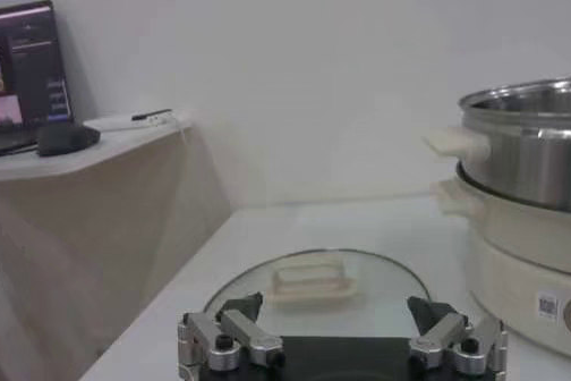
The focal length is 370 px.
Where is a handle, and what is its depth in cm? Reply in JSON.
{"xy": [454, 142], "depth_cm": 33.5}
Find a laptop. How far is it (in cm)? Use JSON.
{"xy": [11, 77], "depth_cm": 78.8}
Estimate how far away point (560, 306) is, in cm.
31.3
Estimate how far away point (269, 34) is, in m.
0.70
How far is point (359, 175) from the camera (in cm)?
76.2
